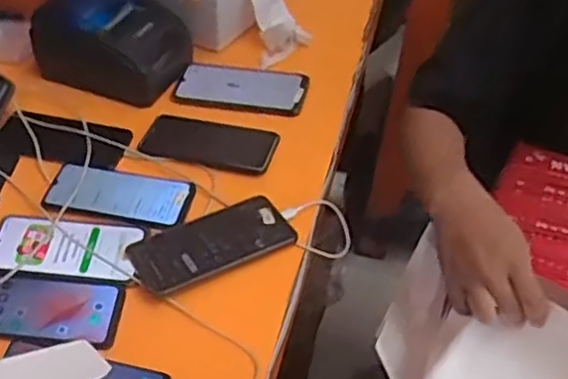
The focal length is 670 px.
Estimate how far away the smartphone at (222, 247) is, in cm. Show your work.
Edge pixels: (134, 277), (284, 216)
Physical size parallel to the image plane ≈ 16.8 cm
Size in the image = √((284 − 134)² + (277 − 216)²) = 162 px
Depth = focal length × physical size ÷ size in the image = 670 × 16.8 ÷ 162 = 69.5 cm
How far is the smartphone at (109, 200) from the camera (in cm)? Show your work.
Edge pixels: (49, 186), (189, 208)
Physical size parallel to the image plane ≈ 15.9 cm
Size in the image = √((189 − 49)² + (208 − 186)²) = 142 px
Depth = focal length × physical size ÷ size in the image = 670 × 15.9 ÷ 142 = 75.0 cm
